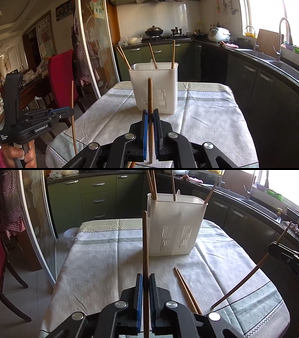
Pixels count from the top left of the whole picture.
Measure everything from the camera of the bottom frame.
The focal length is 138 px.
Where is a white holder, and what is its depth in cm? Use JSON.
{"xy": [176, 226], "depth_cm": 32.1}
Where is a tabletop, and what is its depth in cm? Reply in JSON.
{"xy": [102, 259], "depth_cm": 34.7}
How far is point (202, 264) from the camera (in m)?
0.36
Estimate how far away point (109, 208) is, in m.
1.77
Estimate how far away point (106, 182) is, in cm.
154.7
